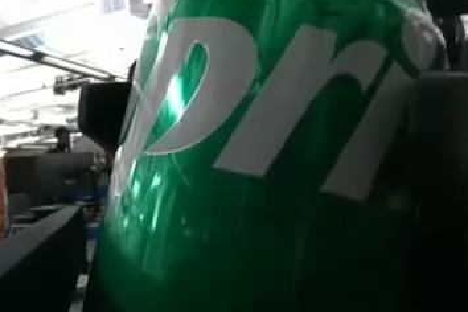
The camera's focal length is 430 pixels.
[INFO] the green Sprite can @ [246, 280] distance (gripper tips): 3.7 centimeters.
